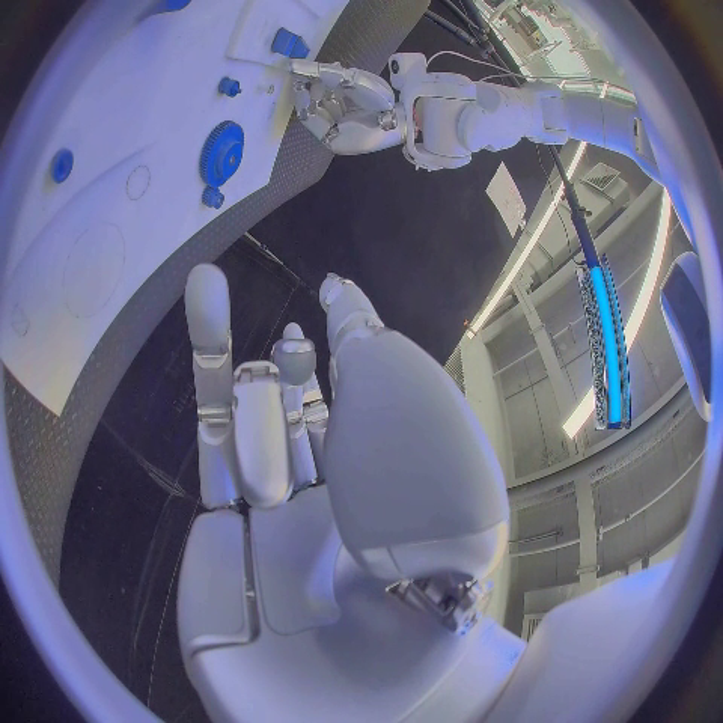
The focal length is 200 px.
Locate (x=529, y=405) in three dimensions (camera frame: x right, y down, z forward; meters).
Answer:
(2.291, 0.467, 2.055)

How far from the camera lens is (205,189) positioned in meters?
0.159

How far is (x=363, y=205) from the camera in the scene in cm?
83.9

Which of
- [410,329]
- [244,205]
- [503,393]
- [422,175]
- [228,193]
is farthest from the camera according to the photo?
[503,393]

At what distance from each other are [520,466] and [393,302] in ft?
7.720

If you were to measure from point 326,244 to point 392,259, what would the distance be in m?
0.328

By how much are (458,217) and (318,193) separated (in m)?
0.694

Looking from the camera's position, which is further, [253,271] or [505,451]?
[505,451]

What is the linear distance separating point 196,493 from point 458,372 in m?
2.111

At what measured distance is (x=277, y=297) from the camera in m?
0.886

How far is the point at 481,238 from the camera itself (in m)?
0.889

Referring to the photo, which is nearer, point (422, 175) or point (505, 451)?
point (422, 175)

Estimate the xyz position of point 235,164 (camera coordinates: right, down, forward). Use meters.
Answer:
(-0.131, -0.175, 0.162)

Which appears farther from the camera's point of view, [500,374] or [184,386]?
[500,374]

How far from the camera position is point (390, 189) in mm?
805

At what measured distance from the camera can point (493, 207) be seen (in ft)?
2.672

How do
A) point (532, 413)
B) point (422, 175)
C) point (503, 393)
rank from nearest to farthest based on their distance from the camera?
point (422, 175)
point (532, 413)
point (503, 393)

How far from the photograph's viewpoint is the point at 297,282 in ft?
3.174

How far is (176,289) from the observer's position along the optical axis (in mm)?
208

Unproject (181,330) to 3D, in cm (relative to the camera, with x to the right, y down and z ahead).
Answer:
(-65.1, -9.3, 60.2)

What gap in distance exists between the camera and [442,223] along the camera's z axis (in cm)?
86.8

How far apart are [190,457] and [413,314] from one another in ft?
3.682

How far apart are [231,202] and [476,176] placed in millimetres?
1112
